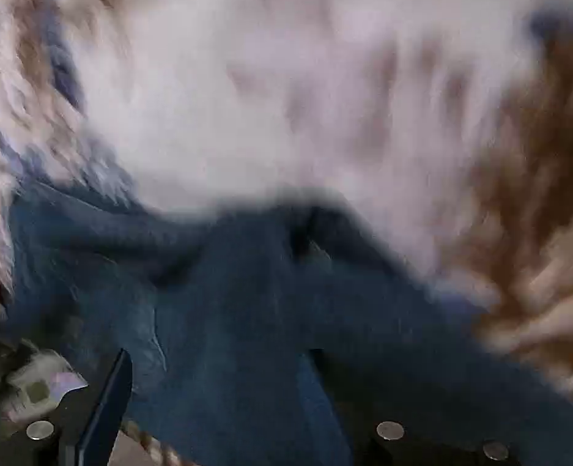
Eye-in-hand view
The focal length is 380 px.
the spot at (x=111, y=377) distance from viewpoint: 82 millimeters
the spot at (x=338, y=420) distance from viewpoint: 76 millimeters
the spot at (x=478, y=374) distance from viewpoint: 144 millimeters
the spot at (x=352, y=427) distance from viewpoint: 72 millimeters
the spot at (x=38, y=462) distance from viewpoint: 50 millimeters
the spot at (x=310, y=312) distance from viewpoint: 171 millimeters
